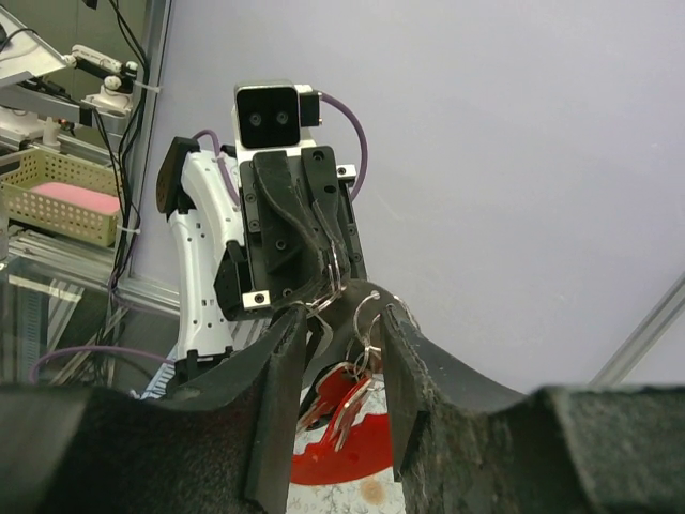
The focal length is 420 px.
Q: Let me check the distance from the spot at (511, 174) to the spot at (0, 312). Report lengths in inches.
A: 37.2 in.
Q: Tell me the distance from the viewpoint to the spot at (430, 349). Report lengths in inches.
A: 4.0 in.
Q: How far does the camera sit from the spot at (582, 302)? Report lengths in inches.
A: 32.1 in.
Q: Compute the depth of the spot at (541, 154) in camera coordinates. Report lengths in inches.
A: 27.4 in.
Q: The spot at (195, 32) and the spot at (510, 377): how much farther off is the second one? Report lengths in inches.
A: 10.4 in.
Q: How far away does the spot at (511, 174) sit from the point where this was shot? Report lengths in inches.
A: 28.1 in.
